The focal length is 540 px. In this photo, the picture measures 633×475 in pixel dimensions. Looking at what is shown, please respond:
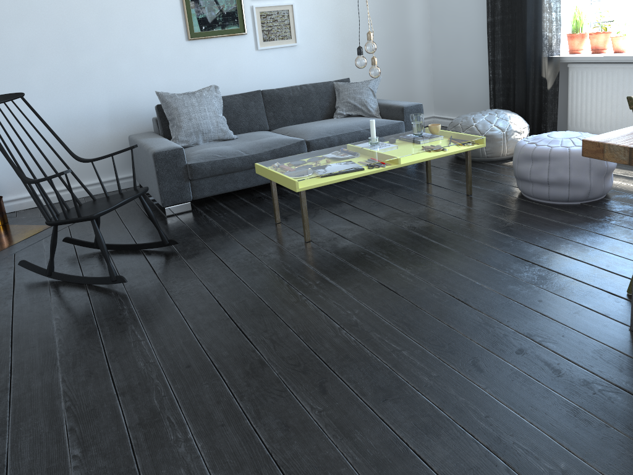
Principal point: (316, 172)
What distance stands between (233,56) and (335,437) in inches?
159

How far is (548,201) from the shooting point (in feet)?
11.2

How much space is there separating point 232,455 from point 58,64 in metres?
3.79

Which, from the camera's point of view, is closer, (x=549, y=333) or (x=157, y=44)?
(x=549, y=333)

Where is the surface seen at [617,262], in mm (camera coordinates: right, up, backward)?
(1403, -420, -2540)

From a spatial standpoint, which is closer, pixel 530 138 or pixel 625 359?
pixel 625 359

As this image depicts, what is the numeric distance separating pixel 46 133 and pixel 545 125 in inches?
168

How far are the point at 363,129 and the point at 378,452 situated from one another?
3.20 metres

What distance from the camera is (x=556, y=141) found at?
339 cm

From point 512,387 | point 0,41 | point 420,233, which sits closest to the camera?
point 512,387

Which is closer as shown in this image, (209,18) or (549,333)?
(549,333)

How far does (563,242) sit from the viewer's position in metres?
2.82

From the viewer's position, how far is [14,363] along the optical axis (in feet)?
7.21

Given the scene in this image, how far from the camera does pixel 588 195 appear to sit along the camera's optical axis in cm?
330

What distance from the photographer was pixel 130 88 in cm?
472

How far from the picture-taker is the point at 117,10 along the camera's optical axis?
4.56m

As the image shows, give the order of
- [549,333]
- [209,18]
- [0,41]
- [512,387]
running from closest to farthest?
1. [512,387]
2. [549,333]
3. [0,41]
4. [209,18]

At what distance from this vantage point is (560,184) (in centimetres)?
330

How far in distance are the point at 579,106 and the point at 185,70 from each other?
346 cm

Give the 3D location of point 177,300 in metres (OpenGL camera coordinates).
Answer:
(-0.67, -0.61, -2.60)

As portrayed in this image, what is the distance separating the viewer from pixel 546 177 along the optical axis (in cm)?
333

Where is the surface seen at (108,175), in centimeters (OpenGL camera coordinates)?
(-182, -2, -476)

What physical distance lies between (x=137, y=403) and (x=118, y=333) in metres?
0.55
